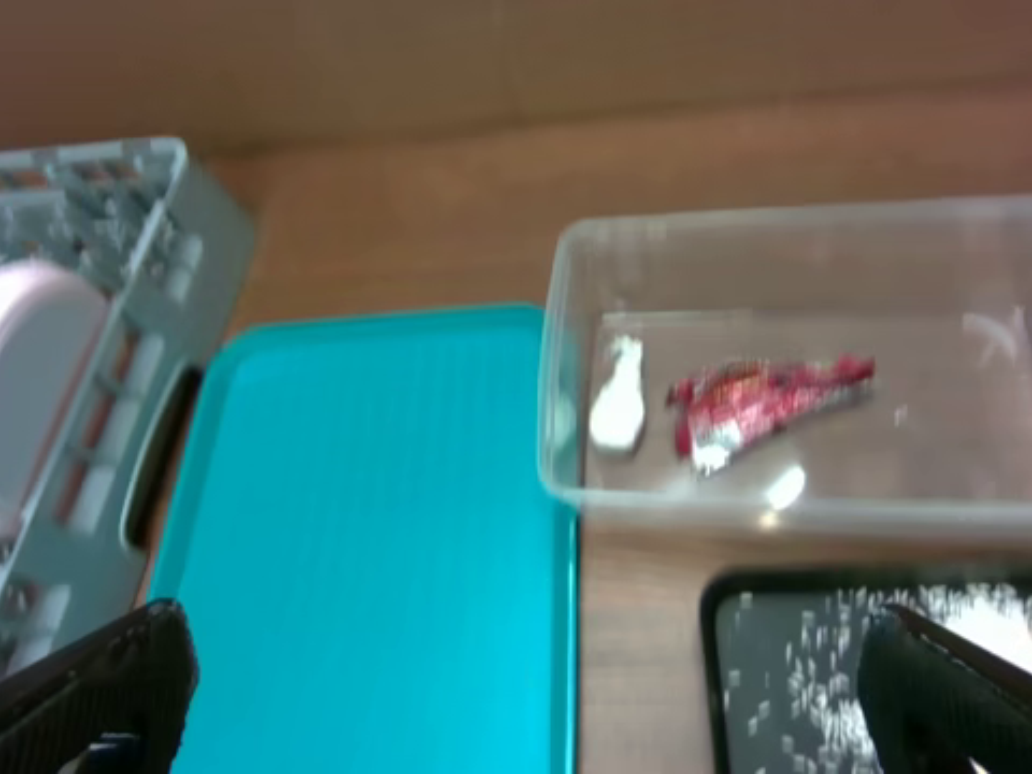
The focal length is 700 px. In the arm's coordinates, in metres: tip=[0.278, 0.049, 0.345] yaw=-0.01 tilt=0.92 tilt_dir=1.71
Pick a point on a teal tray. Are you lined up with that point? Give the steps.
Teal tray: at (368, 557)
Spot straight below the gripper: (640, 721)
Gap right in the picture ~ -0.179 m
Gap up in the picture ~ 0.102 m
Picture right, in the arm's axes = (cos(yaw), sin(yaw)) = (cos(-0.01), sin(-0.01)) = (1.000, -0.010)
Picture up, in the arm's axes = (-sin(yaw), cos(yaw)) = (0.010, 1.000)
Move = gap right * picture right + gap up * picture up = -0.179 * (1.000, -0.010) + 0.102 * (0.010, 1.000) = (-0.178, 0.104) m
Target = tip + move = (0.278, 0.049) + (-0.178, 0.104) = (0.100, 0.153) m
Length of the move = sqrt((-0.178)**2 + 0.104**2) = 0.206 m
Lined up (within 0.02 m)? 0.206 >= 0.02, so no
